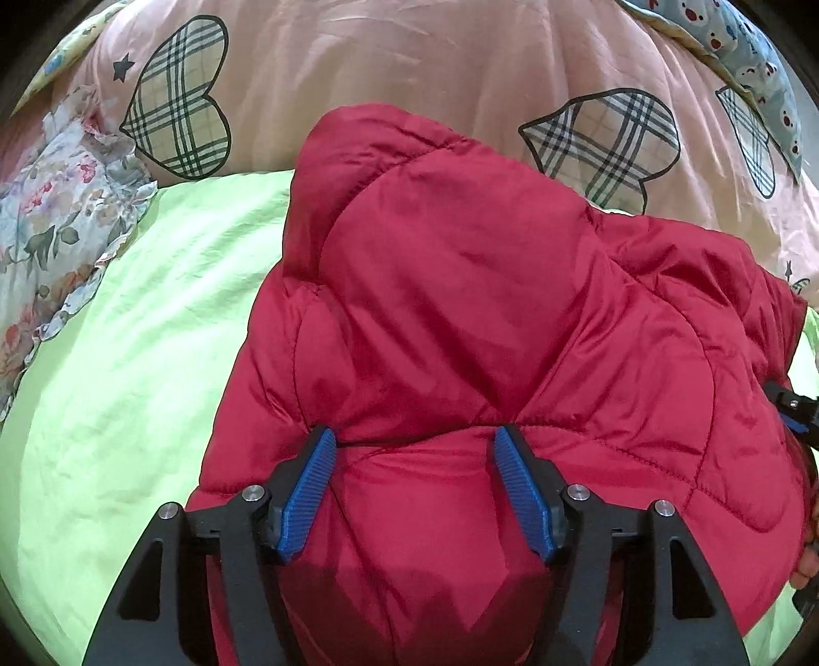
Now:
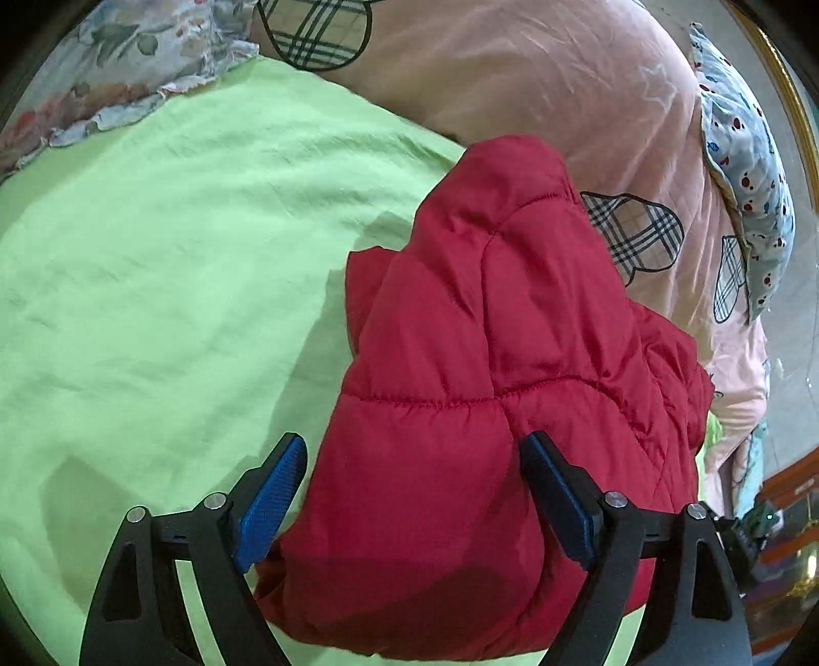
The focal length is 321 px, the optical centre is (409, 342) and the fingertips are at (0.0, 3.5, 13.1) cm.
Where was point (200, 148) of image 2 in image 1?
[135, 299]
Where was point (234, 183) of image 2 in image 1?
[161, 319]
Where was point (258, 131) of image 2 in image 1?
[169, 262]
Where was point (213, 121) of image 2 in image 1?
[139, 270]
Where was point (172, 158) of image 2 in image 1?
[120, 316]
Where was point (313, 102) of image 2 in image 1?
[205, 208]
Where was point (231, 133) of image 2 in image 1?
[152, 274]
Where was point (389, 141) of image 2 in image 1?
[277, 203]
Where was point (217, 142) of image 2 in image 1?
[145, 287]
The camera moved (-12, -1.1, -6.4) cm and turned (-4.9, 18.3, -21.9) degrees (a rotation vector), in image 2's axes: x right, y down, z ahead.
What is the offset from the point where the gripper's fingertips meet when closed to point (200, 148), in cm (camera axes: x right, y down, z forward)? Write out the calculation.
Match in image 1: (135, 299)
Lens distortion: too large to triangulate
Estimated depth ≈ 15.2 cm
Right of the camera ≈ -14.1 cm
Down from the camera ≈ -13.1 cm
Offset = (right, down, depth) − fingertips = (-14.1, -13.1, 15.2) − (0.0, 3.5, 13.1) = (-14.1, -16.6, 2.1) cm
Is that point where the fingertips would close? no
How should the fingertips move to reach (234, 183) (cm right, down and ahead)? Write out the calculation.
Match in image 1: (161, 319)
Lens distortion: too large to triangulate
Estimated depth ≈ 16.3 cm
Right of the camera ≈ -11.1 cm
Down from the camera ≈ -10.1 cm
Offset = (right, down, depth) − fingertips = (-11.1, -10.1, 16.3) − (0.0, 3.5, 13.1) = (-11.1, -13.6, 3.2) cm
Is that point where the fingertips would close? no
